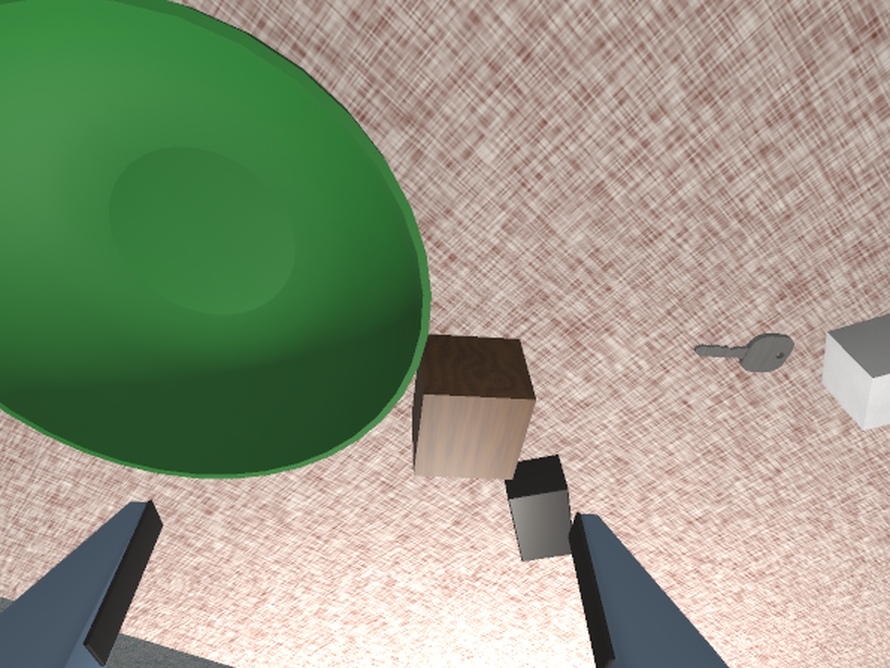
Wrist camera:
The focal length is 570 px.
**Question:** Would a move to the left bring the gripper in line with the key?
**Answer:** No.

**Question:** Left or right: where is the cube at <889, 369> relative to the jaws? Use a full sentence.
**Answer:** For alignment with the cube at <889, 369>, the direction of travel is right.

**Question:** need to line the fingers up with the block at <471, 407>, which way, left or right? Use a full sentence.
**Answer:** Relative to the gripper, the block at <471, 407> is on the right.

**Question:** tool tip to the box at <539, 508>, distance please
A rough figure will do. Tell me briefly.
**Answer:** The box at <539, 508> sits 22 cm from the gripper's fingertips.

**Question:** Is the bowl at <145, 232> sitting left or right of the fingertips? Use a full sentence.
**Answer:** In this image, the bowl sits on the gripper's left.

